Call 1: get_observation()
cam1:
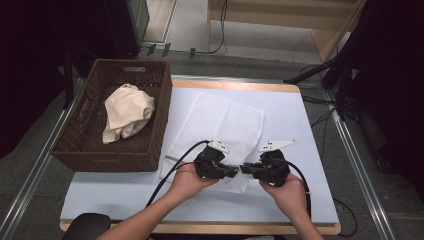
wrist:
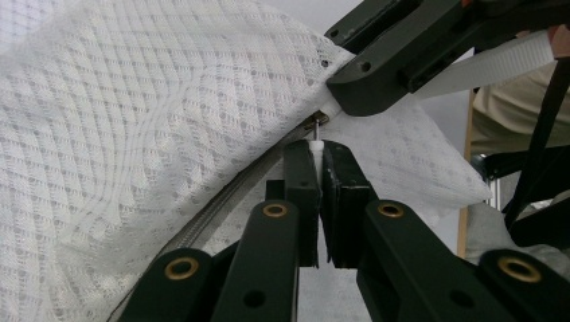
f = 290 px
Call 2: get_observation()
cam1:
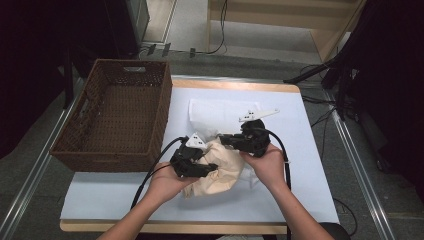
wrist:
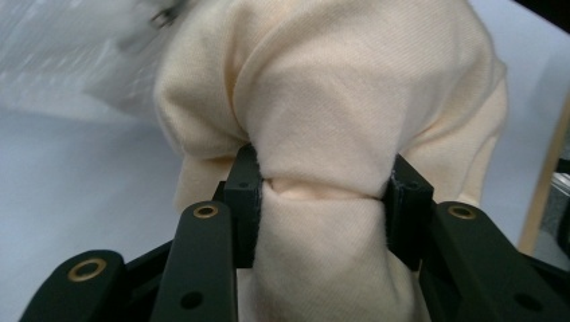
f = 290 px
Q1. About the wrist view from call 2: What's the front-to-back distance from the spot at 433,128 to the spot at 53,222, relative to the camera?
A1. 59 millimeters

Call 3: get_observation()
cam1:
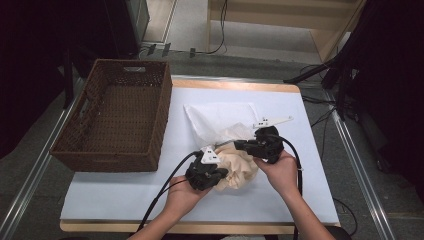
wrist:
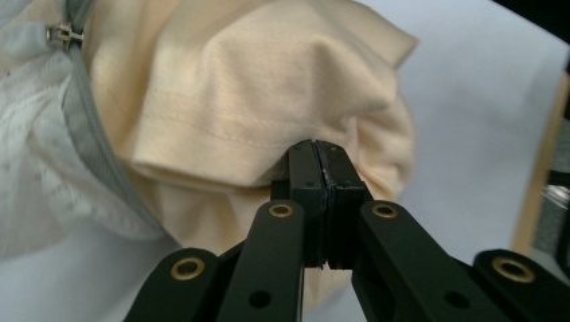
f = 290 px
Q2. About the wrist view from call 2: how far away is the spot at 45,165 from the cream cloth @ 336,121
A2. 177 millimeters

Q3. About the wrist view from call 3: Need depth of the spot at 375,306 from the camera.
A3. 67 millimeters

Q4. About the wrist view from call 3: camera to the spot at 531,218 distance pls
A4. 187 millimeters

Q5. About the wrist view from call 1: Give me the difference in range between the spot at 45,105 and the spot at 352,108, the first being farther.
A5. 37 millimeters

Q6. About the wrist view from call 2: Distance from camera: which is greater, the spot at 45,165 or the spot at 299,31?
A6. the spot at 45,165

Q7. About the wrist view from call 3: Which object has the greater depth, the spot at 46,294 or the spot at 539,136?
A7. the spot at 539,136

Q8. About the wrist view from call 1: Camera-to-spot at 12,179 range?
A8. 116 millimeters

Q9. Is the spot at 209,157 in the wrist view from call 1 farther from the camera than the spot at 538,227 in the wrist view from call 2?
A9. no

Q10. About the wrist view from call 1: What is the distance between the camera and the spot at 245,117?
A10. 110 millimeters

